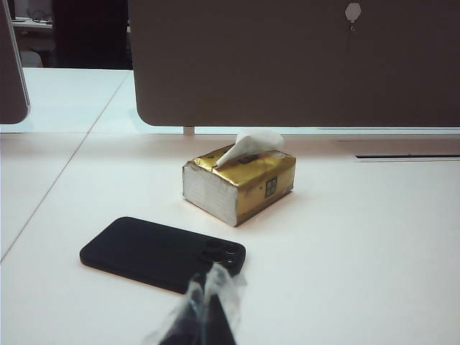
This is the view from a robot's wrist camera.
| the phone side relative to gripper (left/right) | left |
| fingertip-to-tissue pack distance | 30 cm |
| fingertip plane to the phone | 19 cm |
